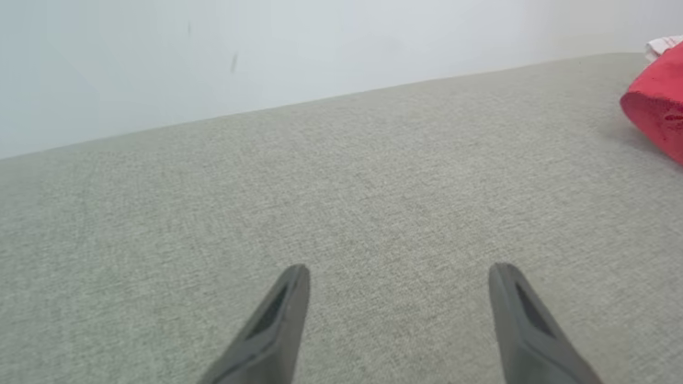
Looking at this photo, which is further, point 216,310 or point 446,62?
point 446,62

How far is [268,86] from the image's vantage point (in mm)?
529

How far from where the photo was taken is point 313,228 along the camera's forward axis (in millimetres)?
199

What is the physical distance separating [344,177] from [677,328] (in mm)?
163

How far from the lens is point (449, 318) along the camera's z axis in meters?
0.152

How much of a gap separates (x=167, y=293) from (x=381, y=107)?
214 millimetres

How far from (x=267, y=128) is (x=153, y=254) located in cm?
13.8

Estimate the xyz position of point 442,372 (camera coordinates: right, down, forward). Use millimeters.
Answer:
(32, 58, 134)

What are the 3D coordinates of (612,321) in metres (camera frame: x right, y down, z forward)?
(0.100, 0.047, 0.149)

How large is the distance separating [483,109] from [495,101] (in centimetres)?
2.4

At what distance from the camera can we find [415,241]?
0.621 ft

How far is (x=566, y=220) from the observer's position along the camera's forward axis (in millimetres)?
199

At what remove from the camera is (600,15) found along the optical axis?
68.3cm

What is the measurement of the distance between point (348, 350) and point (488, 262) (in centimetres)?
7.1

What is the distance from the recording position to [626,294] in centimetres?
16.0

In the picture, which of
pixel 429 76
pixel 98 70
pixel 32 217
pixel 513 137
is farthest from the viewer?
pixel 429 76

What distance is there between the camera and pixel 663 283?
16.4 centimetres

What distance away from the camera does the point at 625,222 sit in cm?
19.8

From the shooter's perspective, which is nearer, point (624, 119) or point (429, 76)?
point (624, 119)

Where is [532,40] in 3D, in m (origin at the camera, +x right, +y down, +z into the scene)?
(0.275, -0.217, 0.652)

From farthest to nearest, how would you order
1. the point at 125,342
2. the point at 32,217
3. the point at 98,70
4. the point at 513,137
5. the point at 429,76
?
the point at 429,76 → the point at 98,70 → the point at 513,137 → the point at 32,217 → the point at 125,342

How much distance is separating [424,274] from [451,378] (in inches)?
1.86
